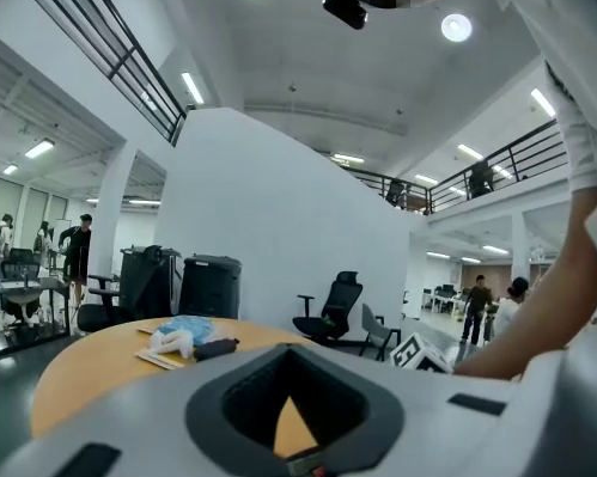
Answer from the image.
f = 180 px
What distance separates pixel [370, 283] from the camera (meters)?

2.418 meters.

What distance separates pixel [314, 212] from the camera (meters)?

2.492 meters.

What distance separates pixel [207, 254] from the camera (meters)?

2.270 meters.

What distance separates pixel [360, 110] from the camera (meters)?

4.955 meters.

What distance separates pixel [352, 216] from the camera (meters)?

2.535 meters.

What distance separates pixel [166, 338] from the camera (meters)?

0.450 meters.

